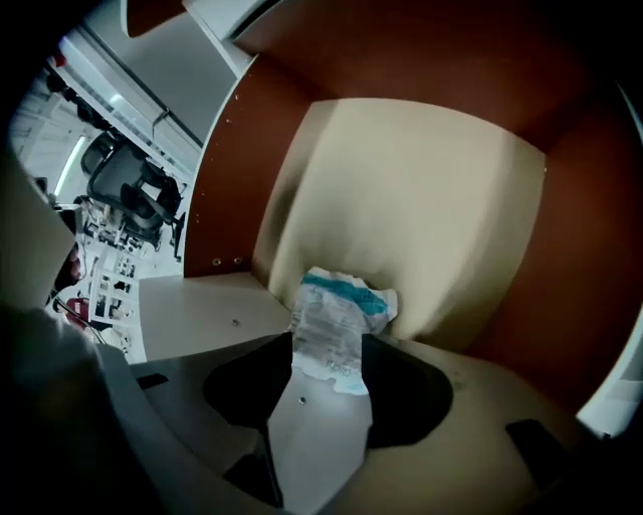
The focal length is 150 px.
<question>Which one is farther, camera-wise: the point at 205,258 or the open drawer seen at 422,191?
a: the point at 205,258
b: the open drawer seen at 422,191</question>
<answer>a: the point at 205,258</answer>
<question>Find the depth of the point at 402,173.
a: 47.7cm
b: 12.7cm
c: 6.6cm
d: 24.6cm</question>
<answer>b: 12.7cm</answer>
<question>i need the depth for the point at 309,215
a: 18.3cm
b: 11.5cm</question>
<answer>a: 18.3cm</answer>
<question>Which has the larger depth value, the point at 331,208 or the point at 392,246?
a: the point at 331,208
b: the point at 392,246</question>
<answer>a: the point at 331,208</answer>
<question>In this picture, how far from the camera is the point at 226,189?
a: 15.5cm
b: 57.7cm
c: 8.1cm
d: 29.9cm</question>
<answer>a: 15.5cm</answer>
<question>Is the point at 336,214 at less than 40cm from the camera?
a: Yes
b: No</question>
<answer>a: Yes</answer>
<question>How far is the open drawer seen at 422,191 away from the point at 336,214?
a: 18.1cm
b: 12.9cm
c: 9.1cm
d: 6.5cm</question>
<answer>c: 9.1cm</answer>
